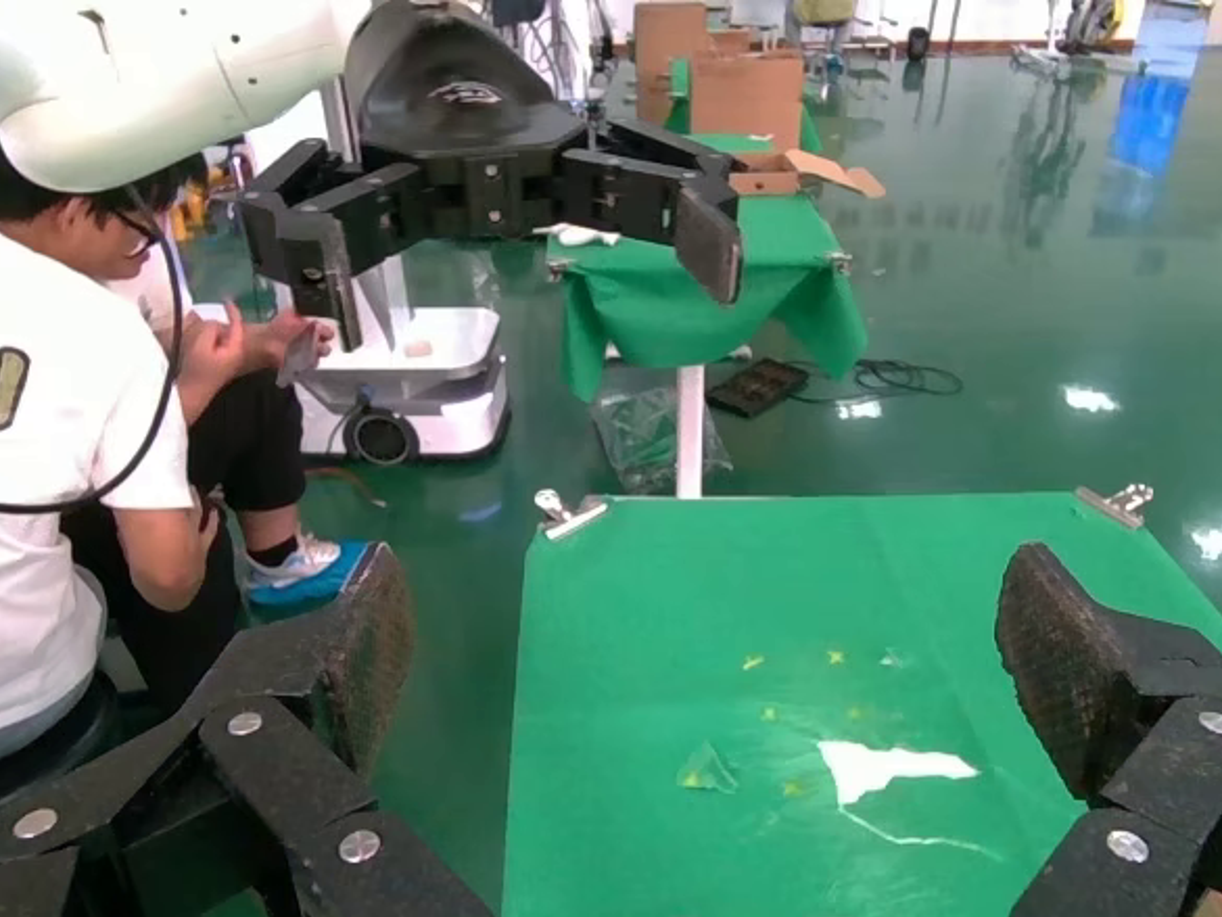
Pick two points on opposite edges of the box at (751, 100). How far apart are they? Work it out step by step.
True size: about 32.3 cm
Endpoints: (690, 100), (801, 100)
Apparent size = 801 - 690 = 111 px
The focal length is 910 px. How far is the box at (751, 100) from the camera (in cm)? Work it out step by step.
Distance from the camera = focal length * true size / apparent size = 910 * 32.3 / 111 = 264.8 cm
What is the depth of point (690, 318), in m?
1.824
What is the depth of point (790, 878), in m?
0.566
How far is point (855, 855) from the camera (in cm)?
57.9
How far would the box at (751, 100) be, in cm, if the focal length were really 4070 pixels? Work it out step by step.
Distance from the camera = focal length * true size / apparent size = 4070 * 32.3 / 111 = 1184.3 cm
